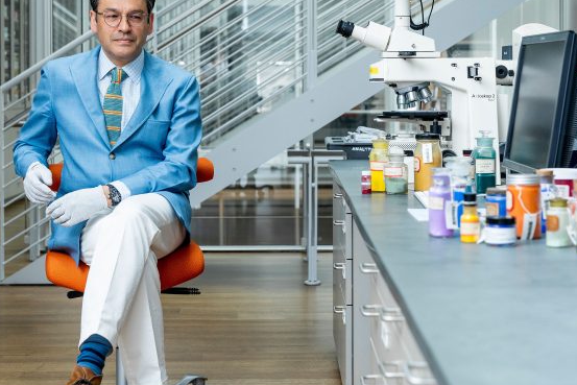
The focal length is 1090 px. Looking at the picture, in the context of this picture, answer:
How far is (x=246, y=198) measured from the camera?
6819mm

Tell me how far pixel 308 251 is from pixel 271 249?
3.55 feet

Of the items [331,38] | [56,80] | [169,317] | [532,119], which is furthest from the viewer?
[331,38]

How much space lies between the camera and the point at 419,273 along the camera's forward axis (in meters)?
1.60

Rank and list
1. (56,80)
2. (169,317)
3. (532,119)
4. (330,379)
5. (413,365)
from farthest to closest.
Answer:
(169,317)
(330,379)
(56,80)
(532,119)
(413,365)

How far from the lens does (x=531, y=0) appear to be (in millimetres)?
7097

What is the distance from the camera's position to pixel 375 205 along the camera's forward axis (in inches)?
103

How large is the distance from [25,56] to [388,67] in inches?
320

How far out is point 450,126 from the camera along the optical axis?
326 cm

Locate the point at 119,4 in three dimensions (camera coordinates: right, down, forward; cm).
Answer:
(-47, -52, 303)

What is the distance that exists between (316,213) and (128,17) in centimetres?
258

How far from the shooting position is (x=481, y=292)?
4.77 ft

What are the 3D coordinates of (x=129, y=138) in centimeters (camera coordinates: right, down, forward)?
(-44, -15, 302)

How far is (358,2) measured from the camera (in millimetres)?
6169

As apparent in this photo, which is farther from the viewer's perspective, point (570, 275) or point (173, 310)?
point (173, 310)

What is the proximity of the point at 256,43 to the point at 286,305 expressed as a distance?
2.22 meters

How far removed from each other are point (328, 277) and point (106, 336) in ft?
10.1

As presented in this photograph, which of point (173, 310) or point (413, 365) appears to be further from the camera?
point (173, 310)

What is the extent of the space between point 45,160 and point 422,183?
1057 mm

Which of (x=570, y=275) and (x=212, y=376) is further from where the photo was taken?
(x=212, y=376)

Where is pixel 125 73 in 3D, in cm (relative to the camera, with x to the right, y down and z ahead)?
(-46, -34, 310)

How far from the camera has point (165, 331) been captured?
4.46 meters

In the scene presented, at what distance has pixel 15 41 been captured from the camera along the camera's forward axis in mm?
10294
